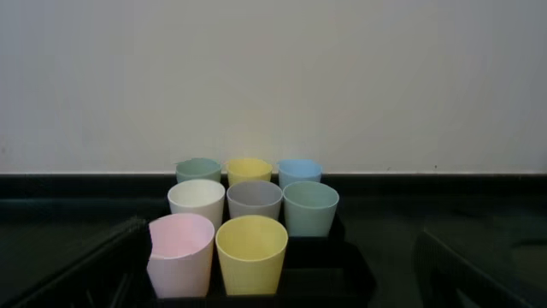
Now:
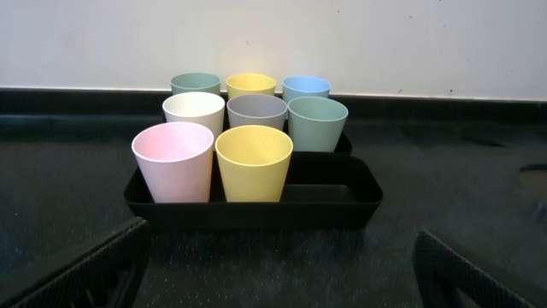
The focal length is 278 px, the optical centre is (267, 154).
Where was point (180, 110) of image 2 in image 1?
[183, 200]
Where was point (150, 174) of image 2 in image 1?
[154, 272]
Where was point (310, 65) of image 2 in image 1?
[303, 148]
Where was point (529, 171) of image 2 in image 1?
[521, 247]
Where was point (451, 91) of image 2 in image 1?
[436, 166]
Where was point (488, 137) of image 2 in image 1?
[477, 210]
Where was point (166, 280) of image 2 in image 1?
out of view
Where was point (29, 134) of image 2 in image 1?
[35, 219]
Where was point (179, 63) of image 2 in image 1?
[183, 149]
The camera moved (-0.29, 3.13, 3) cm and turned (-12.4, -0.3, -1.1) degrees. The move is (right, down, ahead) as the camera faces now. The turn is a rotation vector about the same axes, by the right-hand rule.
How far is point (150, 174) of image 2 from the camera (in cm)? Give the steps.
In image 1: (154, 272)
Lens distortion: small
With the camera's turn undone = (154, 272) rotated by (12.4, 0.3, 1.1) degrees = (161, 204)
Shift in y = 204 - 174 = 30 px
Pixels from centre = 204 - 154 = 50 px
Depth = (focal length * move down - pixels from centre * move ahead) / shift = (278 * 3.13 - 50 * 3) / 30 = (870.14 - 150) / 30 = 720.14 / 30 = 24.0 cm
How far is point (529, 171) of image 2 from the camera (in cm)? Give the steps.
In image 1: (521, 247)
Lens distortion: small
With the camera's turn undone = (521, 247) rotated by (12.4, 0.3, 1.1) degrees = (510, 189)
Shift in x = 510 - 529 = -19 px
Pixels from centre = 510 - 267 = 243 px
Depth = (focal length * move right - pixels from centre * move ahead) / shift = (278 * (-0.29) - 243 * 3) / (-19) = (-80.62 - 729) / (-19) = -809.62 / (-19) = 42.6 cm
